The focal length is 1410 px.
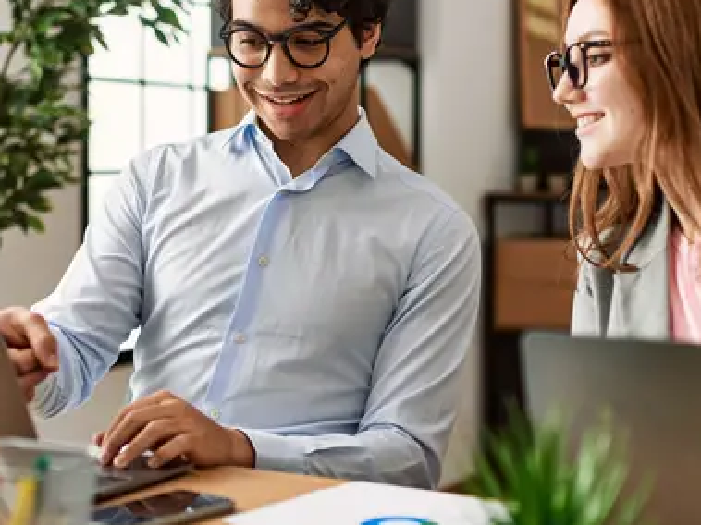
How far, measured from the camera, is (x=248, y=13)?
2.07 meters

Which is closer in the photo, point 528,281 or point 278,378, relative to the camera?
point 278,378

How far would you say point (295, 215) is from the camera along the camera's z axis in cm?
208

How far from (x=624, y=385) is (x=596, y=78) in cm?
58

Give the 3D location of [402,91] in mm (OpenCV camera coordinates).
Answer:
(179, -590, 4875)

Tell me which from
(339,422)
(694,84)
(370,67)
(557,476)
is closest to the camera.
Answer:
(557,476)

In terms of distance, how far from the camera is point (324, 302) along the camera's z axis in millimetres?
2025

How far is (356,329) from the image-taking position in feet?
6.66

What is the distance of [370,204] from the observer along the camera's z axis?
82.6 inches

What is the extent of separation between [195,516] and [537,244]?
12.7ft

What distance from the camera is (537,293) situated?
520 cm

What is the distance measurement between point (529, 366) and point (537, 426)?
0.09 metres

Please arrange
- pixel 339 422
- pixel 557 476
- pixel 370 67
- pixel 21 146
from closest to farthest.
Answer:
pixel 557 476
pixel 339 422
pixel 21 146
pixel 370 67

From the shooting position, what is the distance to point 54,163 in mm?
3407

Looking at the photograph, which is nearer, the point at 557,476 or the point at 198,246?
the point at 557,476

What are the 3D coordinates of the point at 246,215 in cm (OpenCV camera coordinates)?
(-16, -7, 212)

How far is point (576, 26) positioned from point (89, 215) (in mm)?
2741

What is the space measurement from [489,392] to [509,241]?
573mm

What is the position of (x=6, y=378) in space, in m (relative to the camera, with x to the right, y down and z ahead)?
(-0.33, 0.11, 1.35)

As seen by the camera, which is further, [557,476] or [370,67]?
[370,67]

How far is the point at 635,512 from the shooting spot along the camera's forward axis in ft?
3.48

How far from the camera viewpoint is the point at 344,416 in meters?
2.02

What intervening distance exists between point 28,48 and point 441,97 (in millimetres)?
1936
